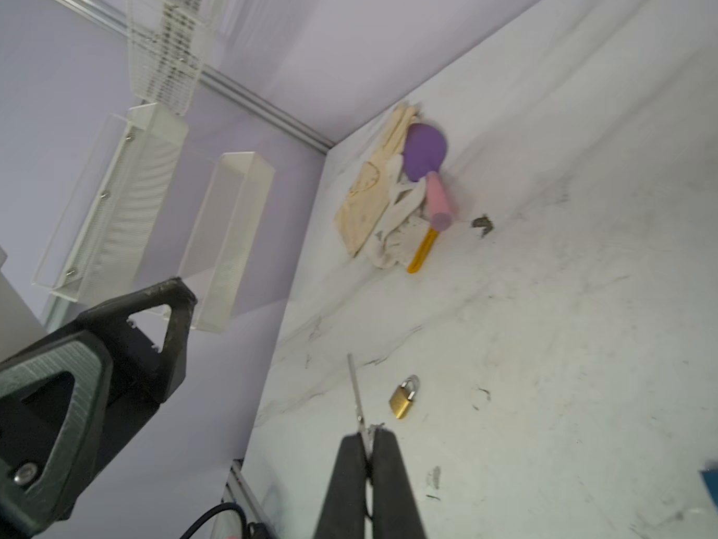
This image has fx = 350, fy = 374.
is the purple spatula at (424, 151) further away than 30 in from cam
No
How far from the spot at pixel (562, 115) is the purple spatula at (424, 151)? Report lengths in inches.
7.9 in
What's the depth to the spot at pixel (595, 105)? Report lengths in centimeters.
31.5 cm
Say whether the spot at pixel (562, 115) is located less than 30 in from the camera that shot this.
Yes
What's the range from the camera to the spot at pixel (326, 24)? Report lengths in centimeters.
57.1 cm
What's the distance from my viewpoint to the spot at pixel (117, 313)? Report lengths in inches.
7.6 in
